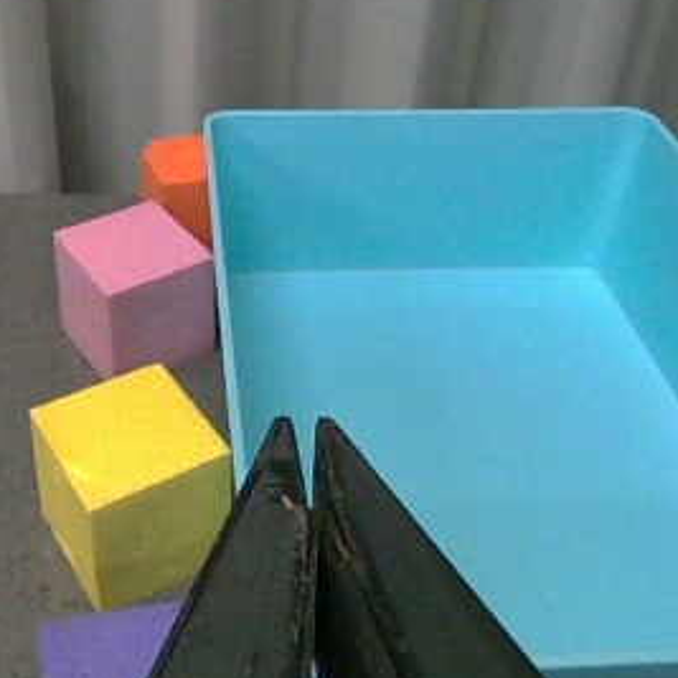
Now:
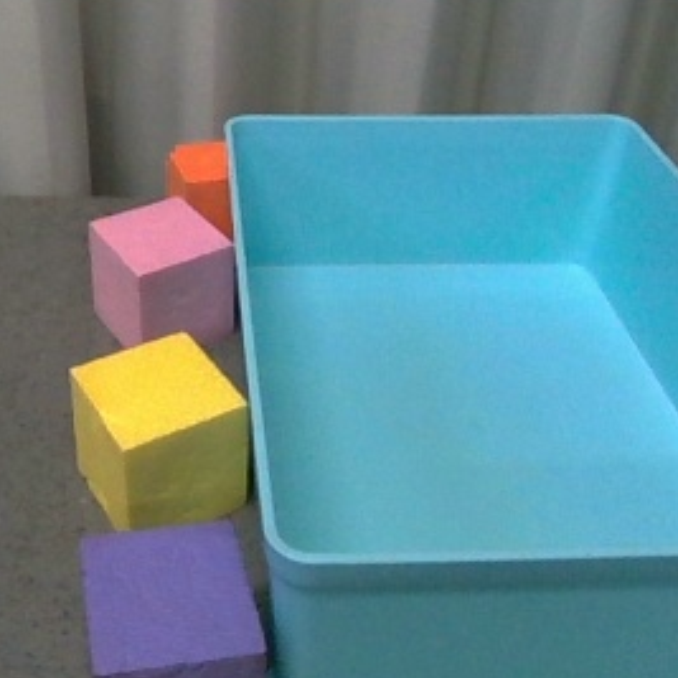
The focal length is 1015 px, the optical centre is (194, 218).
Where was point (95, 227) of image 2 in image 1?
[60, 237]
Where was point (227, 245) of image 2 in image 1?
[206, 256]
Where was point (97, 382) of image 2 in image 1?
[61, 426]
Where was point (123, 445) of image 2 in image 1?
[88, 505]
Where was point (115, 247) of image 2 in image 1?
[82, 262]
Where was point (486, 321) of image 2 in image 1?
[490, 334]
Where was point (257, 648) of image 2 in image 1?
out of view
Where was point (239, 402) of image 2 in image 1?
[220, 447]
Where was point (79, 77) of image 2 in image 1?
[45, 65]
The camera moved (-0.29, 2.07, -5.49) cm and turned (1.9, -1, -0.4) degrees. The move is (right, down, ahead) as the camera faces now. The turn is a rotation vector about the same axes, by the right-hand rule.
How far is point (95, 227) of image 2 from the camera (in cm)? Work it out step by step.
In image 1: (60, 237)
Lens distortion: small
Corrected for the turn = (60, 237) rotated by (-1.9, 1, 0.4) degrees = (78, 270)
Parallax in y = 270 - 227 = 43 px
Pixels from centre = 270 - 218 = 52 px
Depth = (focal length · move down - pixels from centre · move ahead) / parallax = (1015 · 2.07 - 52 · (-5.49)) / 43 = (2101.05 - (-285.48)) / 43 = 2386.53 / 43 = 55.5 cm
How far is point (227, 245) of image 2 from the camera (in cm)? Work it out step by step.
In image 1: (206, 256)
Lens distortion: small
Corrected for the turn = (206, 256) rotated by (-1.9, 1, 0.4) degrees = (223, 290)
Parallax in y = 290 - 245 = 45 px
Pixels from centre = 290 - 218 = 72 px
Depth = (focal length · move down - pixels from centre · move ahead) / parallax = (1015 · 2.07 - 72 · (-5.49)) / 45 = (2101.05 - (-395.28)) / 45 = 2496.33 / 45 = 55.5 cm
